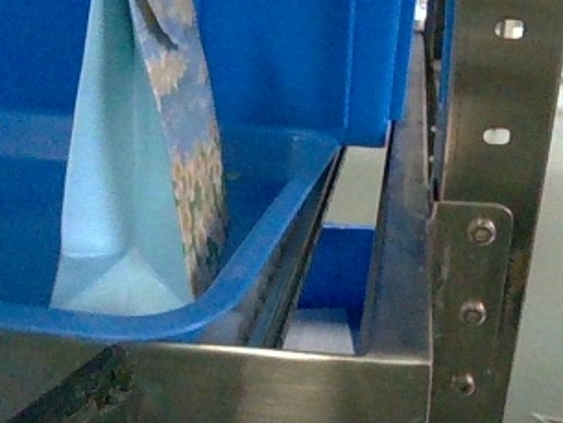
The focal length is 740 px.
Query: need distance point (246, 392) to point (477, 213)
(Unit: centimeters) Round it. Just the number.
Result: 15
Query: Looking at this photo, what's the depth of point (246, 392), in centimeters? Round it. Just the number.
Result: 25
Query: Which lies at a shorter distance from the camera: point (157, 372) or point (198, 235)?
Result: point (157, 372)
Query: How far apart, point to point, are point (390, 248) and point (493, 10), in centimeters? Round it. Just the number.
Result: 11
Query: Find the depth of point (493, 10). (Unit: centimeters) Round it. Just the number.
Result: 30
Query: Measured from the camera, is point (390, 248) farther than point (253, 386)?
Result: Yes.
